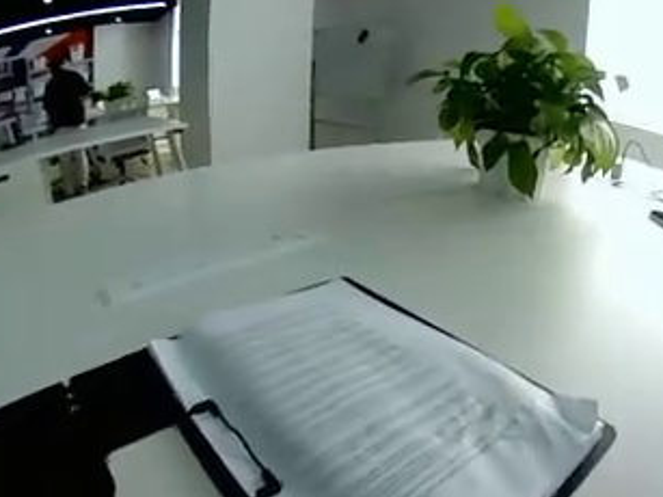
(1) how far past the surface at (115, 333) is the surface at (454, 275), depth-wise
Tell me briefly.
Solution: I'd say 10.1 cm.
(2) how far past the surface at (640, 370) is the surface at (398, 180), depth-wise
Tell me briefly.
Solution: I'd say 61.1 cm.
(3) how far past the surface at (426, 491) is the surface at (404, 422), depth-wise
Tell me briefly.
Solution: I'd say 5.5 cm.
